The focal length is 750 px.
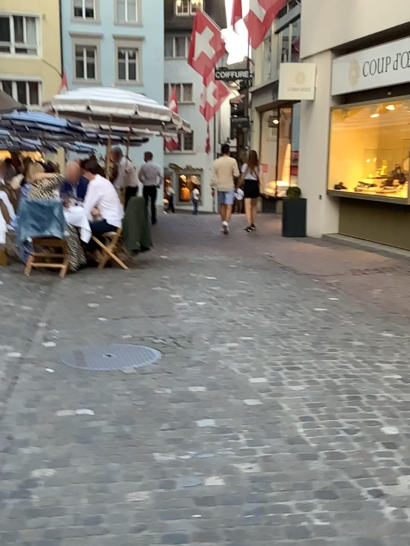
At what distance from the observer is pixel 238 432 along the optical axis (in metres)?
3.68

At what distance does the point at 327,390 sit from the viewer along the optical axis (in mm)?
4358

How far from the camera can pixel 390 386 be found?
4472 millimetres

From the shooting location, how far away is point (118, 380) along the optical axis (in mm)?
4534

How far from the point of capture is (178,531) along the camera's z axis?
2689 mm

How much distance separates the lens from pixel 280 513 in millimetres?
2823

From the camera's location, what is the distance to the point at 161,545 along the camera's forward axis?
2.59 meters

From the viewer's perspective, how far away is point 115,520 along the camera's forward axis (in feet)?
9.11
